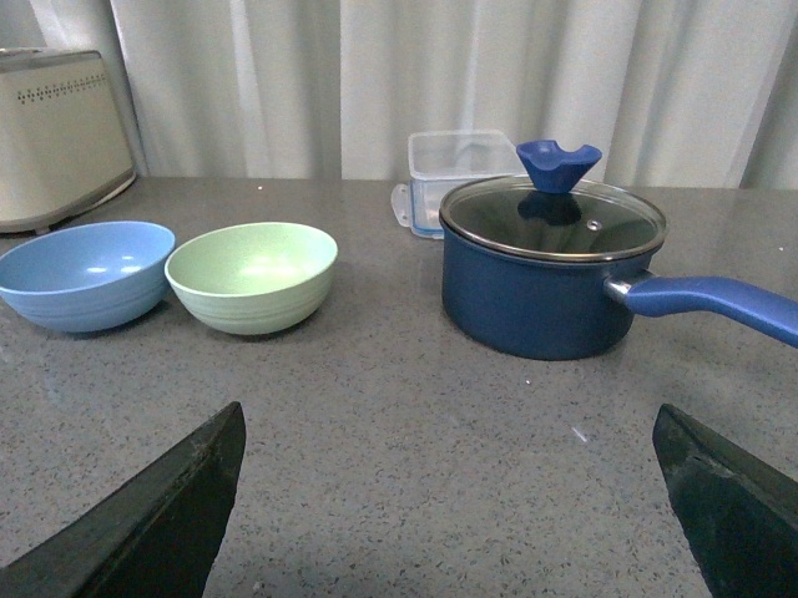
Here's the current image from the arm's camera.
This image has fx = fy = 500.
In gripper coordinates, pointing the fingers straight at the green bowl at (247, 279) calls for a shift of 146 millimeters left and 134 millimeters down.
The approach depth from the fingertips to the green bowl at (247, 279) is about 321 millimeters.
